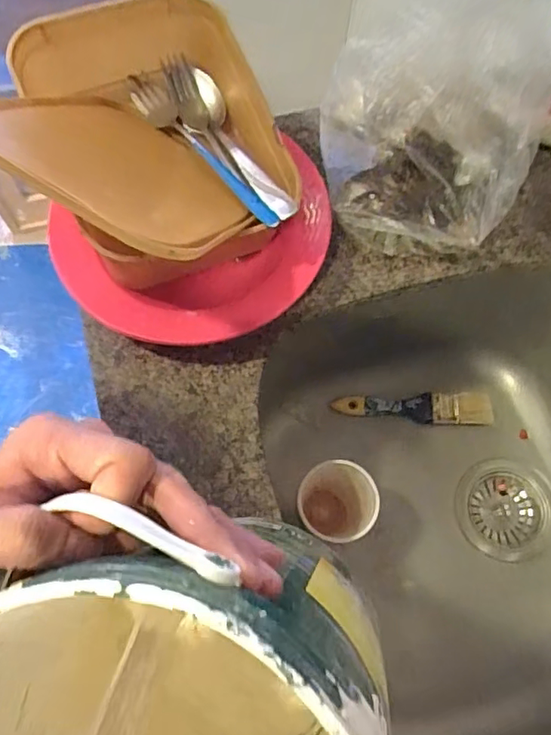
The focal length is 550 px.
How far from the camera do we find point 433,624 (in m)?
0.563

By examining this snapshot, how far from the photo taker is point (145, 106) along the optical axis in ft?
1.539

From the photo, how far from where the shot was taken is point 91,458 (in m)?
0.188

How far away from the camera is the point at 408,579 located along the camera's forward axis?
0.583 metres

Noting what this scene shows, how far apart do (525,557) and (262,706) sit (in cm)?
40.9

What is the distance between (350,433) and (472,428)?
0.147m

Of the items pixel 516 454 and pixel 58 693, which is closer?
pixel 58 693

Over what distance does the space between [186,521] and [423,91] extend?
407mm

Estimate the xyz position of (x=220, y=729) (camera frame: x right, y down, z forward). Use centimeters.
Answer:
(-3.3, 21.9, 32.0)

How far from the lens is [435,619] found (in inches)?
22.32

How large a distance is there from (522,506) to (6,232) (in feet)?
4.964

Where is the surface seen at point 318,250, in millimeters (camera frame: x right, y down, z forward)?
(34, -91, 443)

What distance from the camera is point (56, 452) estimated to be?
0.625 feet

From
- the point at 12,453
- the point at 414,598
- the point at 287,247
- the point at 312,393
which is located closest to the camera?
the point at 12,453

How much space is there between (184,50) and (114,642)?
1.483ft

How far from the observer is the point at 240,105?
0.467 metres

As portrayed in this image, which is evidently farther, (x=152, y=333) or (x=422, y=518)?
(x=422, y=518)

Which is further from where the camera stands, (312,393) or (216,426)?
(312,393)

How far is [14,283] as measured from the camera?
5.168 feet

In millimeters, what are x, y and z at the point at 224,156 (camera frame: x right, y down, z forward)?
(-40, -164, 446)

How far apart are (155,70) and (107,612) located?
1.376 feet

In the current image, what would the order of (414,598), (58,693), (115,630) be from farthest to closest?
(414,598) > (115,630) > (58,693)

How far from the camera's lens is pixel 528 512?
0.644 m
